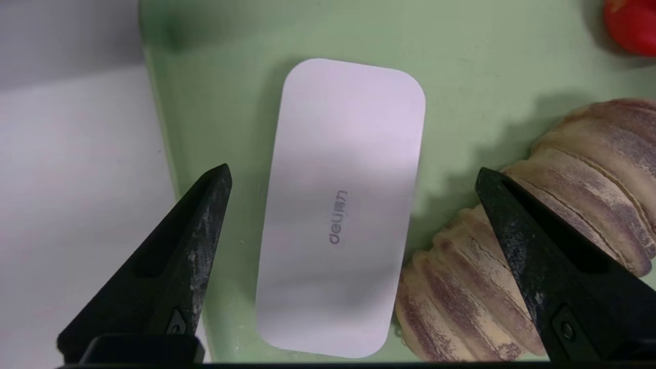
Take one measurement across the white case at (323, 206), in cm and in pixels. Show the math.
True size ≈ 6.2 cm
Edge pixels: (266, 198), (409, 219)
Apparent size = √((409 − 266)² + (219 − 198)²) = 145 px
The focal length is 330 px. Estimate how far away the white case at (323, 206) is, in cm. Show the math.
Distance from the camera = focal length × true size / apparent size = 330 × 6.2 / 145 = 14.1 cm
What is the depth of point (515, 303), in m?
0.130
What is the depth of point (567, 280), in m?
0.075
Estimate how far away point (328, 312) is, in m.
0.148
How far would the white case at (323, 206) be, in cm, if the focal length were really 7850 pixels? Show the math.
Distance from the camera = focal length × true size / apparent size = 7850 × 6.2 / 145 = 335.7 cm
